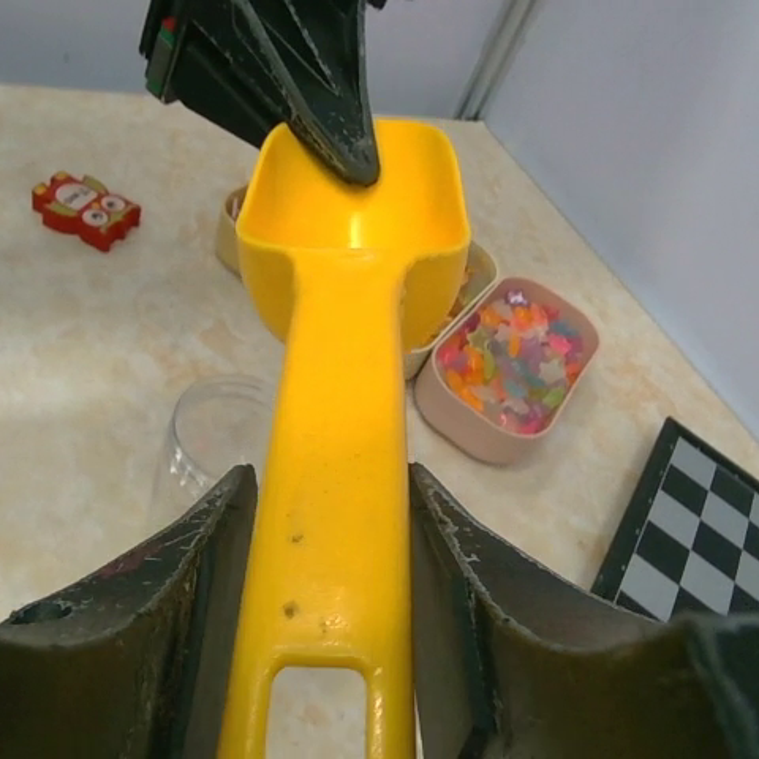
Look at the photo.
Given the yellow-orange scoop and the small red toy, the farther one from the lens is the small red toy.
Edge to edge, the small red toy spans 73mm.
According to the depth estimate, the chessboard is 489mm from the camera.
